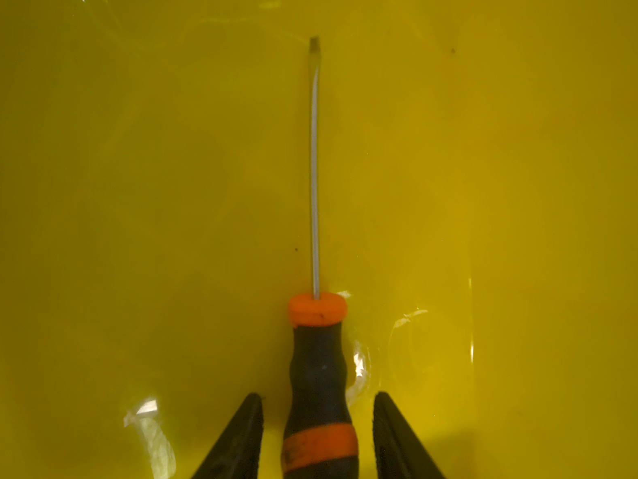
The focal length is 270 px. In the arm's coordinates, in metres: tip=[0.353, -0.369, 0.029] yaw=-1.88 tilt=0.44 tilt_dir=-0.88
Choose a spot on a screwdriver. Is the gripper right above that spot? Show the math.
Screwdriver: pixel (320, 462)
Going straight down, the gripper lands at: (317, 406)
Gap right in the picture ≈ -0.003 m
Gap up in the picture ≈ -0.007 m
Picture right, in the arm's axes = (cos(yaw), sin(yaw)) = (cos(-1.88), sin(-1.88)) = (-0.304, -0.953)
Picture up, in the arm's axes = (-sin(yaw), cos(yaw)) = (0.953, -0.304)
Move = gap right × picture right + gap up × picture up = -0.003 × (-0.304, -0.953) + (-0.007) × (0.953, -0.304) = (-0.006, 0.005) m
Target = tip + move = (0.353, -0.369) + (-0.006, 0.005) = (0.347, -0.364) m
Length of the move = √((-0.006)² + 0.005²) = 0.008 m
Lined up (within 0.02 m)? 0.008 < 0.02, so yes
